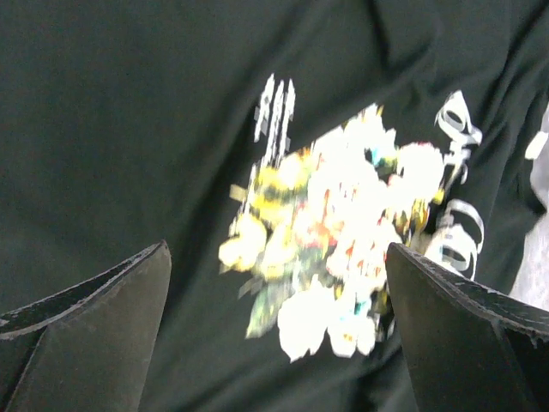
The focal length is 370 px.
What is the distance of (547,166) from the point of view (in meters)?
0.442

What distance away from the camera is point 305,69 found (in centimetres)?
26.1

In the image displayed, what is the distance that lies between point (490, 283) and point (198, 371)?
13.13 inches

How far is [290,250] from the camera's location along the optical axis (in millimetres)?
272

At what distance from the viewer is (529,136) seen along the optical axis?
39.6cm

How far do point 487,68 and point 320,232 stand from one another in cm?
24.1

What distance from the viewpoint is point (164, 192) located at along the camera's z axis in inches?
8.73

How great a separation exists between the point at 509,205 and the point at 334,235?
0.244 meters

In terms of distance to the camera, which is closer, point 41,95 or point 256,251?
point 41,95

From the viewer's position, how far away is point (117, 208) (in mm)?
210

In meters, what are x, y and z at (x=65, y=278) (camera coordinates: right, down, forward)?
(-0.113, 0.039, 0.201)

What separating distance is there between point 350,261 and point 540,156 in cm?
30.4

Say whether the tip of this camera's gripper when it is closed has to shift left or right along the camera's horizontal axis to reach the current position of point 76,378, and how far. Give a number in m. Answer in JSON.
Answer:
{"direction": "left", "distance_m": 0.045}

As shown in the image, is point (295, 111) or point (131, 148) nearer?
point (131, 148)

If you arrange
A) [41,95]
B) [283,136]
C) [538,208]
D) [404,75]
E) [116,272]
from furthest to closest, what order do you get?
[538,208]
[404,75]
[283,136]
[41,95]
[116,272]

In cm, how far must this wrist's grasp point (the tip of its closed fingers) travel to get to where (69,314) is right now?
8.2

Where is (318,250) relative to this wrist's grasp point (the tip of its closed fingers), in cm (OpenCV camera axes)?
(3.3, 1.5, 13.6)

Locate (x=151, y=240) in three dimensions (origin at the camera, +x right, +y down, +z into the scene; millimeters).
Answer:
(-73, 21, 222)

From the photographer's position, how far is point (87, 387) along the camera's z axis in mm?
85

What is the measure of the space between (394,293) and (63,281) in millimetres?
171

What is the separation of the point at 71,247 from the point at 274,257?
128 mm

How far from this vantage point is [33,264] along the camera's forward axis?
0.634ft

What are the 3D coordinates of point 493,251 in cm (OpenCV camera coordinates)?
(24.3, 5.1, 40.3)

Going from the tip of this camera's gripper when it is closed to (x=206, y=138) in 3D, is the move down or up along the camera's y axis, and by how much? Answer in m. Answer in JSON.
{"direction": "up", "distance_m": 0.061}

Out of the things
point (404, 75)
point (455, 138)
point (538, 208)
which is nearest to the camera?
point (404, 75)

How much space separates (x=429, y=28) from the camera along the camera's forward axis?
31.3 centimetres

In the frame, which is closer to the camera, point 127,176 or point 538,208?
point 127,176
